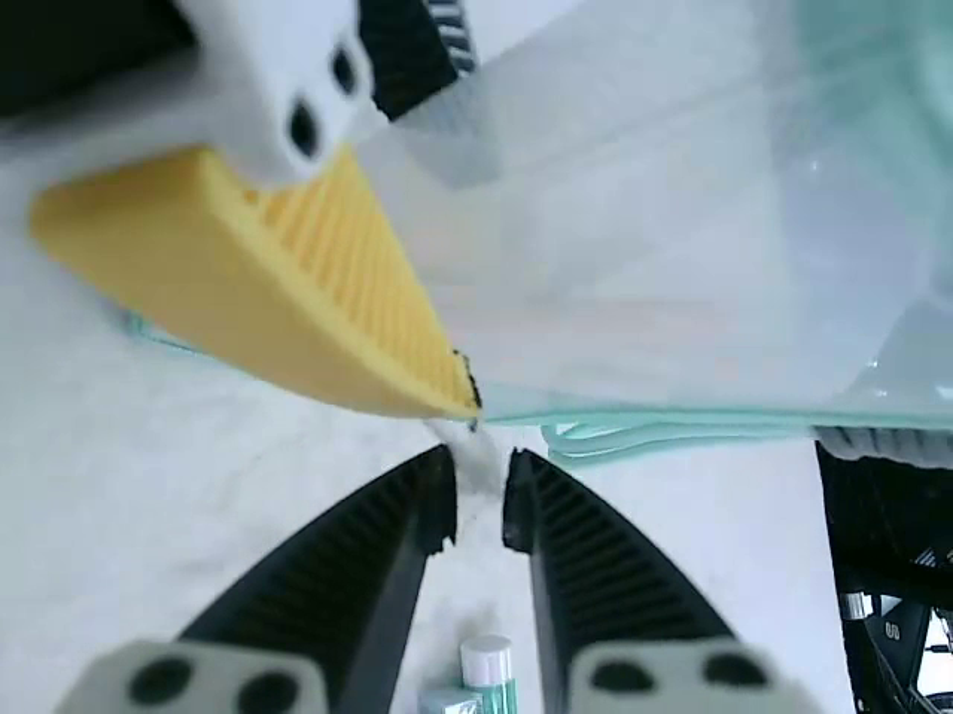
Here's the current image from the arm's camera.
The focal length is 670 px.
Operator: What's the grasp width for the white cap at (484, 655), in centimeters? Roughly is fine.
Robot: The white cap at (484, 655): about 2 cm.
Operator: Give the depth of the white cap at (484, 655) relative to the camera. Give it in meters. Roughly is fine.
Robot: It's 0.25 m away.
